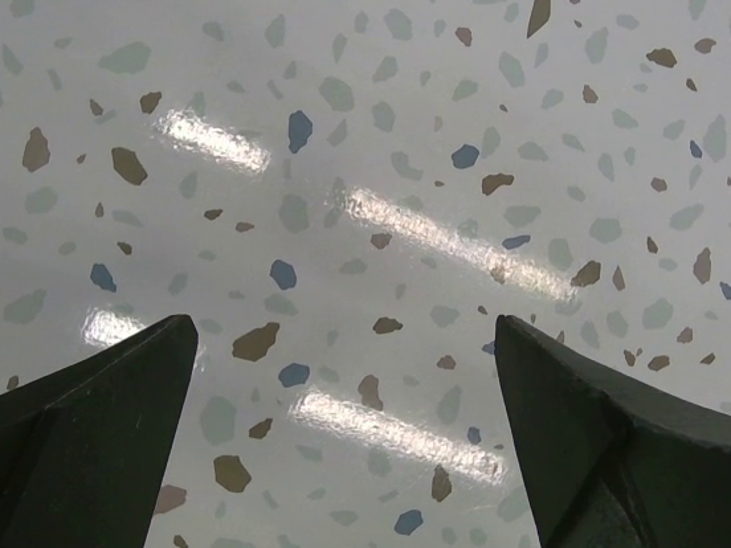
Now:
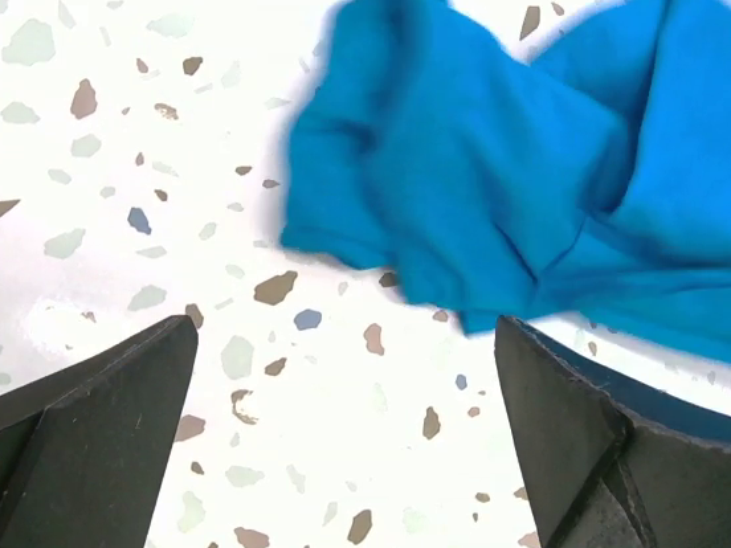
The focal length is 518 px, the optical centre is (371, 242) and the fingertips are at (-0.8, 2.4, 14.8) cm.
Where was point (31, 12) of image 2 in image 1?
out of view
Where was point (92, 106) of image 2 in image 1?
[45, 156]
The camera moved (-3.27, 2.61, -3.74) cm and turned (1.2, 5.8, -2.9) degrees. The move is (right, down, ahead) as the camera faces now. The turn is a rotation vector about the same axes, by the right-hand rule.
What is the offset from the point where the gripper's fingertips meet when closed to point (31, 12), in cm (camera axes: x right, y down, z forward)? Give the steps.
In image 1: out of view, so can't triangulate
Estimated depth: about 26.0 cm
Right of the camera: about -17.3 cm
Down from the camera: about -11.7 cm
From the fingertips = (right, down, depth) - fingertips = (-17.3, -11.7, 26.0) - (-0.8, 2.4, 14.8) = (-16.5, -14.1, 11.2) cm
Would closing now pinch that exact spot? no
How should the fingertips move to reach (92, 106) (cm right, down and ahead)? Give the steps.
In image 1: (45, 156)
Lens distortion: small
With the camera's turn undone = (45, 156) rotated by (-1.2, -5.8, 2.9) degrees = (-27, 142)
Parallax in x = -27 - 92 = -119 px
Pixels from centre = -27 - 371 = -398 px
Depth = (focal length * move right - pixels from centre * move ahead) / parallax = (518 * (-3.27) - (-398) * (-3.74)) / (-119) = (-1693.86 - 1488.52) / (-119) = -3182.38 / (-119) = 26.7 cm
Right of the camera: about -14.6 cm
Down from the camera: about -7.1 cm
From the fingertips = (right, down, depth) - fingertips = (-14.6, -7.1, 26.7) - (-0.8, 2.4, 14.8) = (-13.8, -9.5, 11.9) cm
Would closing now pinch that exact spot? no
